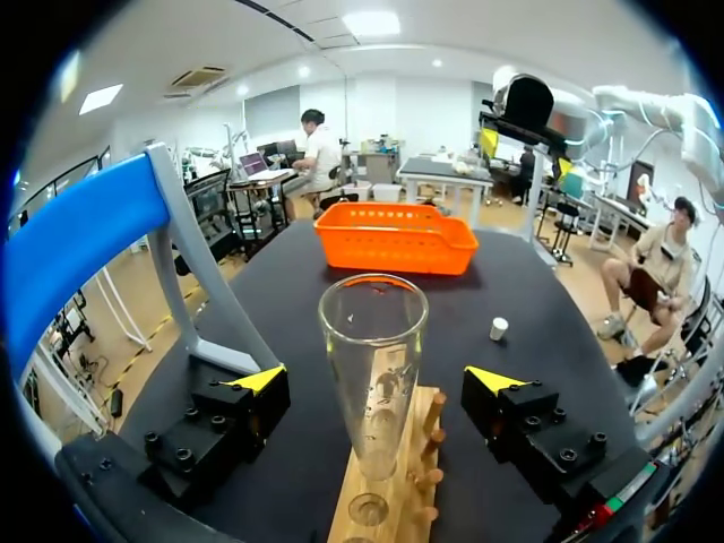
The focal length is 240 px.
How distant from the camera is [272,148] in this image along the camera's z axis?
4.606 meters

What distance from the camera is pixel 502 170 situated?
3.704 m

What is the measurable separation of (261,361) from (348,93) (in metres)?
5.516

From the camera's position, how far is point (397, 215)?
510mm

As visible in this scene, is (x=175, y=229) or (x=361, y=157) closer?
(x=175, y=229)

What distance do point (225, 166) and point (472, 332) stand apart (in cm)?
281.6

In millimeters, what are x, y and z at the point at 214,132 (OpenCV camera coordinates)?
(-3578, -3377, 3717)

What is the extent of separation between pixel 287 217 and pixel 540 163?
2.653m

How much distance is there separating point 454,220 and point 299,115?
5525 mm

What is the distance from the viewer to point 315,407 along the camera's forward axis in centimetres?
22.6

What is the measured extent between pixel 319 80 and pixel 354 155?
2481 millimetres

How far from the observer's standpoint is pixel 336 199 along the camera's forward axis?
5.465ft

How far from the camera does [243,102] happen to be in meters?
4.027

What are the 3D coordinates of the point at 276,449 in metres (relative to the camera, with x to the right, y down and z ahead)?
(-0.096, 0.165, 0.181)

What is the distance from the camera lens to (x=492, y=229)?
2.423 m

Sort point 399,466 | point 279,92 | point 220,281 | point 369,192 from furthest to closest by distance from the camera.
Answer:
point 279,92 > point 369,192 > point 220,281 > point 399,466

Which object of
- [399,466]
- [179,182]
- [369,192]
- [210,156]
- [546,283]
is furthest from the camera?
[369,192]

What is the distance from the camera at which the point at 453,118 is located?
3.894 m

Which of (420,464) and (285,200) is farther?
(285,200)

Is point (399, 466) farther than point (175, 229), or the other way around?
point (175, 229)

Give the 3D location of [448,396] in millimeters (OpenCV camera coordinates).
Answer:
(82, 125, 234)

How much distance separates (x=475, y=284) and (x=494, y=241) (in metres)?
0.229

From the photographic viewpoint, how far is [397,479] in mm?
103
